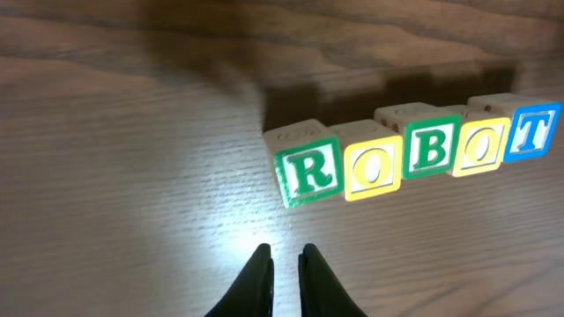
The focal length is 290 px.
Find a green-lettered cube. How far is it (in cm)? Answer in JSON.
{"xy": [427, 124], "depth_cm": 13.1}
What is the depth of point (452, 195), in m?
0.20
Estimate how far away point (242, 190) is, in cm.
15.9
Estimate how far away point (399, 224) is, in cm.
19.5
